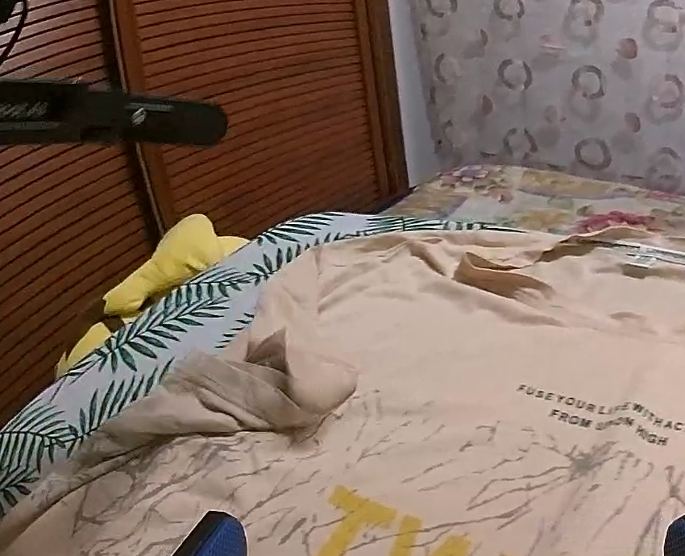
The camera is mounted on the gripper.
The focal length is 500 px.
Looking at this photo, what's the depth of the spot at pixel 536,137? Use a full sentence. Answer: Seen from the camera, the spot at pixel 536,137 lies at a depth of 2.01 m.
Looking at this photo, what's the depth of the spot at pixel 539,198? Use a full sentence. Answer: Seen from the camera, the spot at pixel 539,198 lies at a depth of 1.28 m.
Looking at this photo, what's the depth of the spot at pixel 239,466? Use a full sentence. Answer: Seen from the camera, the spot at pixel 239,466 lies at a depth of 0.25 m.
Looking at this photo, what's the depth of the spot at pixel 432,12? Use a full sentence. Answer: Seen from the camera, the spot at pixel 432,12 lies at a depth of 2.05 m.
